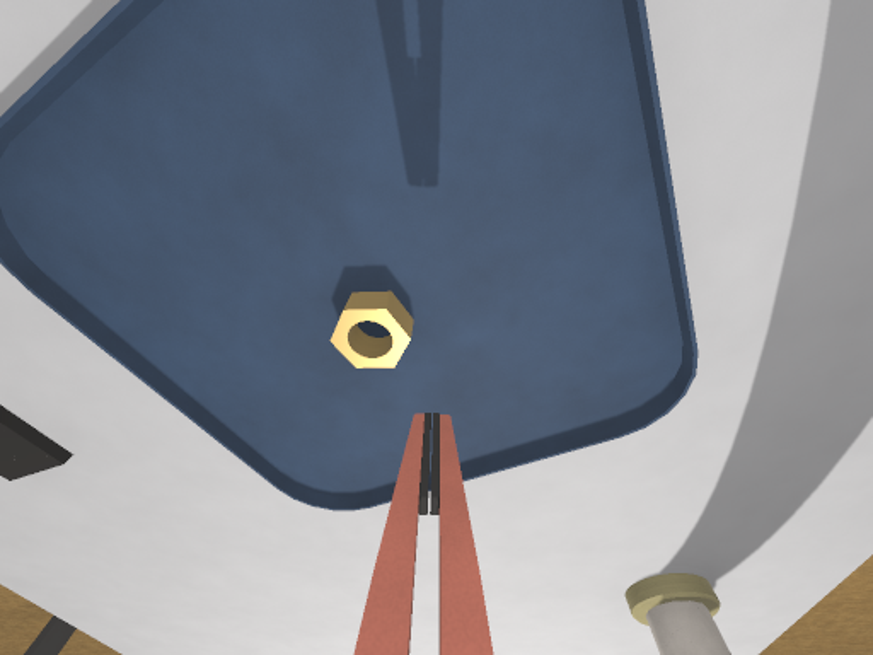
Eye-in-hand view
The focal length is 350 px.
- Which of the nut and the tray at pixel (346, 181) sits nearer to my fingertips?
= nut
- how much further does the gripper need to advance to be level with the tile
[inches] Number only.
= 4.4
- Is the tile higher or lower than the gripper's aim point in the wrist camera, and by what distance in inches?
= down: 4.2
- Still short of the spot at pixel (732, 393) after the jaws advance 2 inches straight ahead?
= Yes.
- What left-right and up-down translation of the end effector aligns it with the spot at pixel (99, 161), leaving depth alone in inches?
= left: 6.2; up: 3.7
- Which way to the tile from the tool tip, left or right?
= left
